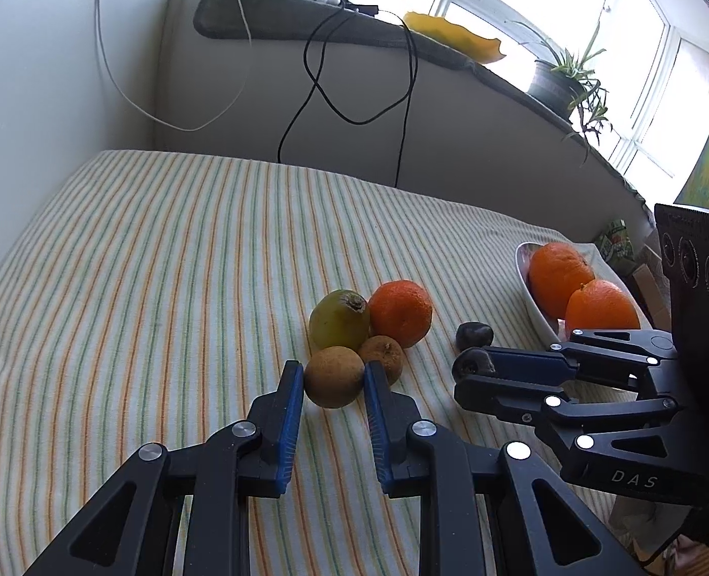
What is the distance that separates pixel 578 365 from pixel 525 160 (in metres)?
0.568

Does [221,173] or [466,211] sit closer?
[221,173]

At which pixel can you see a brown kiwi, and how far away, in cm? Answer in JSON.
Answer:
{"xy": [334, 377], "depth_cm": 11.6}

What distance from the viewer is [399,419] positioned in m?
0.085

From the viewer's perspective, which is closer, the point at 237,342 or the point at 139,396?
the point at 139,396

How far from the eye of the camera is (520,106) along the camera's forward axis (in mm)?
453

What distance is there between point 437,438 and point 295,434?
0.141ft

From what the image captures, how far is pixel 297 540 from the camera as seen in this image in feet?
0.293

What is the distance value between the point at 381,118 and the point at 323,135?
0.097m

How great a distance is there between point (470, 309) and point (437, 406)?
0.093 metres

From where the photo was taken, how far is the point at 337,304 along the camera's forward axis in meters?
0.152

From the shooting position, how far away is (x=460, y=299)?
228 mm

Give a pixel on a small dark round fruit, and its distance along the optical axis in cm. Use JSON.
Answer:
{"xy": [473, 362], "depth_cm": 14.7}

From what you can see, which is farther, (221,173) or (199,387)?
(221,173)

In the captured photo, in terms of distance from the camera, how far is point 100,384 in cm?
9.9

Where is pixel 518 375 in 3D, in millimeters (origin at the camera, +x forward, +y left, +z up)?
(147, -89, -47)

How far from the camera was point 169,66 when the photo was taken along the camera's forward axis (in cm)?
30.3

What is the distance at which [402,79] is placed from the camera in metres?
0.396

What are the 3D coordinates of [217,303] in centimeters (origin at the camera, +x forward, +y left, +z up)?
(15.6, 7.3, -0.8)
